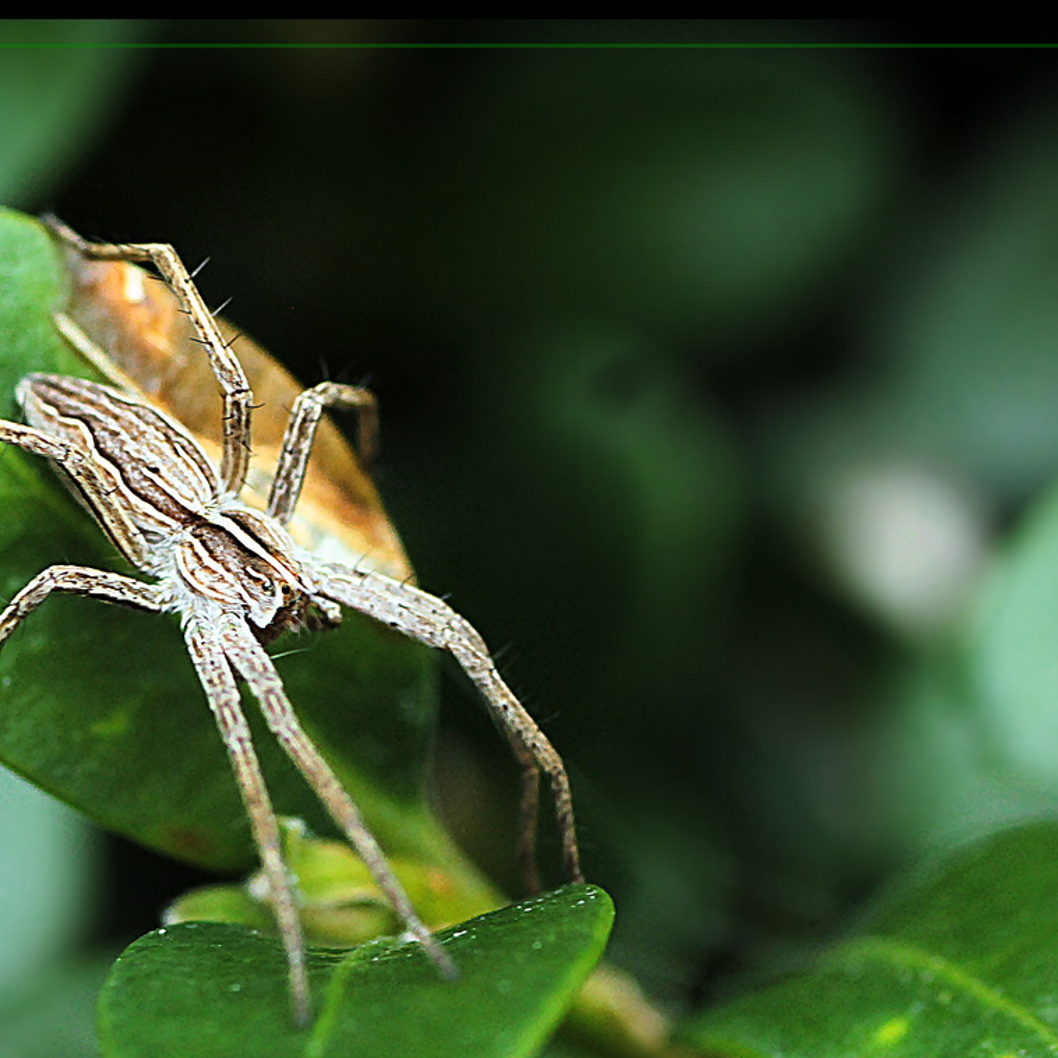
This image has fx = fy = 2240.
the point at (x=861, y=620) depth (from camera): 9.8 cm
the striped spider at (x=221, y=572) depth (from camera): 7.6 cm
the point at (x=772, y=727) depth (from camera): 9.7 cm
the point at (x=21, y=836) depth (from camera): 8.5 cm
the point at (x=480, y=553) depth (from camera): 9.0 cm
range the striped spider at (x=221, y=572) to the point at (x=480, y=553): 1.7 cm
